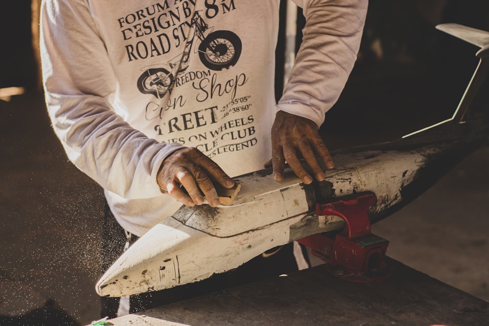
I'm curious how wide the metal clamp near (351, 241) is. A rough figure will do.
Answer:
14 cm
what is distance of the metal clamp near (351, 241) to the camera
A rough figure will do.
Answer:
148 cm
